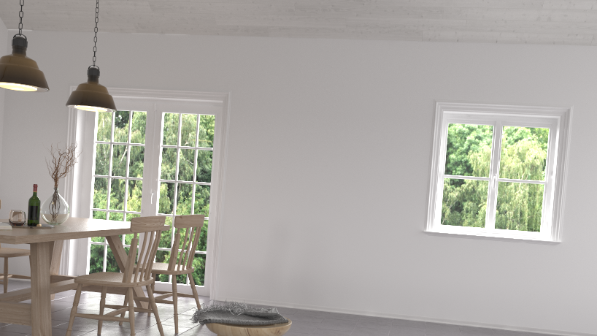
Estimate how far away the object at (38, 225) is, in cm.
461.0
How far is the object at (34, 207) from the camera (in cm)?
467.5
